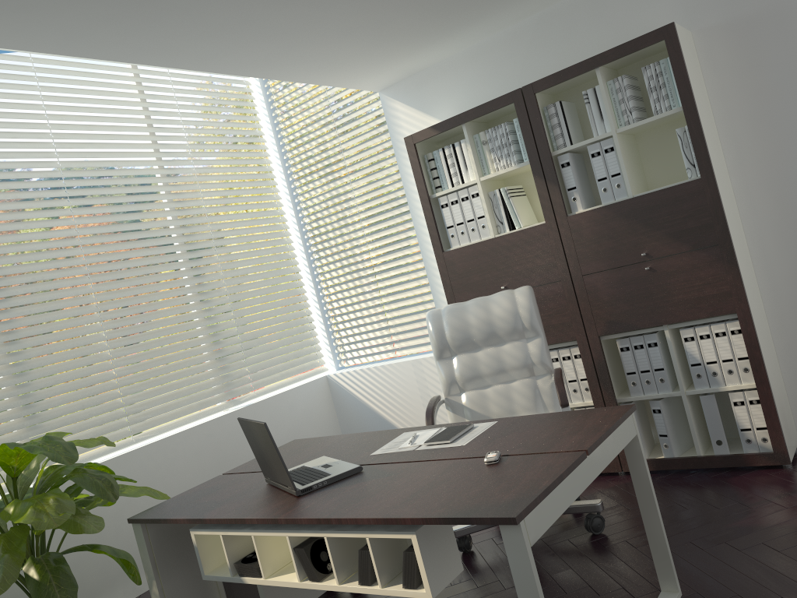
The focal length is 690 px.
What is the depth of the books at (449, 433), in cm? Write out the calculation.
Edges: (424, 444), (473, 423)
Actual size ≈ 21.2 cm
Size in pixels = √((473 - 424)² + (444 - 423)²) = 53 px
Distance = focal length · actual size / size in pixels = 690 · 21.2 / 53 = 276.0 cm
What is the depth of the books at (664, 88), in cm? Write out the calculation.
Edges: (657, 61), (669, 110)
Actual size ≈ 25.6 cm
Size in pixels = √((669 - 657)² + (110 - 61)²) = 50 px
Distance = focal length · actual size / size in pixels = 690 · 25.6 / 50 = 353.3 cm
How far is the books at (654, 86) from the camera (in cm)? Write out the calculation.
Edges: (648, 65), (658, 114)
Actual size ≈ 25.5 cm
Size in pixels = √((658 - 648)² + (114 - 65)²) = 50 px
Distance = focal length · actual size / size in pixels = 690 · 25.5 / 50 = 351.9 cm
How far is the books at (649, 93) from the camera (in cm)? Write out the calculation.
Edges: (645, 66), (655, 115)
Actual size ≈ 25.9 cm
Size in pixels = √((655 - 645)² + (115 - 66)²) = 50 px
Distance = focal length · actual size / size in pixels = 690 · 25.9 / 50 = 357.4 cm
